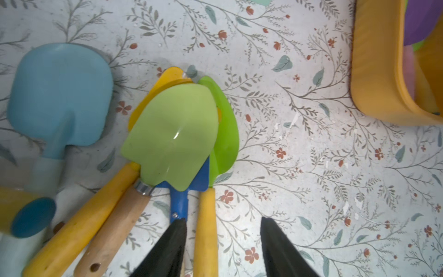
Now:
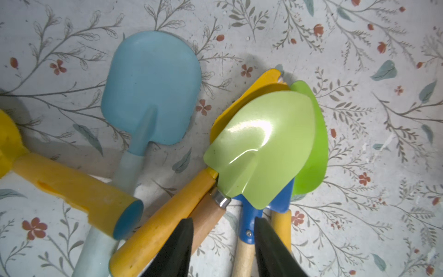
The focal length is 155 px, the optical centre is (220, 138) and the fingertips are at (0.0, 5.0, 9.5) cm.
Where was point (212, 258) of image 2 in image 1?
[148, 249]
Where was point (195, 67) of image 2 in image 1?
[106, 72]
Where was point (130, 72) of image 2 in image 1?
[39, 82]
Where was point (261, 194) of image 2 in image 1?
[181, 177]
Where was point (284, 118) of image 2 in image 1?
[188, 107]
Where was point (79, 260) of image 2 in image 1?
out of view
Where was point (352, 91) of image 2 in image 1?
[259, 82]
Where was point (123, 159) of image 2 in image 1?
[37, 165]
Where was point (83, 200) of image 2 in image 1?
out of view
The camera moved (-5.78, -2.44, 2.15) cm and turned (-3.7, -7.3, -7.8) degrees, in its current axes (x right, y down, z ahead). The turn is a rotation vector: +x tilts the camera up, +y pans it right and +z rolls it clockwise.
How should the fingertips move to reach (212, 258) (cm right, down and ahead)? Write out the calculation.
Same point in image 1: (148, 249)
Lens distortion: small
Corrected for the turn = (148, 249) rotated by (3.7, 7.3, 7.8) degrees = (161, 221)
Disparity in x = 161 - 212 = -51 px
Pixels from centre = 161 - 220 = -59 px
Depth = (focal length × move right - pixels from centre × move ahead) / disparity = (155 × (-5.78) - (-59) × 2.15) / (-51) = (-895.9 - (-126.85)) / (-51) = -769.05 / (-51) = 15.1 cm
Right of the camera ≈ -0.8 cm
Down from the camera ≈ 10.9 cm
Offset = (right, down, depth) - fingertips = (-0.8, 10.9, 15.1) - (0.0, 5.0, 9.5) = (-0.8, 5.9, 5.6) cm
Would closing now pinch that exact spot? no
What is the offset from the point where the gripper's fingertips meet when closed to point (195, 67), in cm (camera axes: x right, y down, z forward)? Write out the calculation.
Same point in image 1: (106, 72)
Lens distortion: small
Corrected for the turn = (106, 72) rotated by (3.7, 7.3, 7.8) degrees = (141, 52)
Disparity in x = 141 - 195 = -54 px
Pixels from centre = 141 - 220 = -79 px
Depth = (focal length × move right - pixels from centre × move ahead) / disparity = (155 × (-5.78) - (-79) × 2.15) / (-54) = (-895.9 - (-169.85)) / (-54) = -726.05 / (-54) = 13.4 cm
Right of the camera ≈ -2.2 cm
Down from the camera ≈ -5.7 cm
Offset = (right, down, depth) - fingertips = (-2.2, -5.7, 13.4) - (0.0, 5.0, 9.5) = (-2.2, -10.7, 3.9) cm
Would closing now pinch that exact spot? no
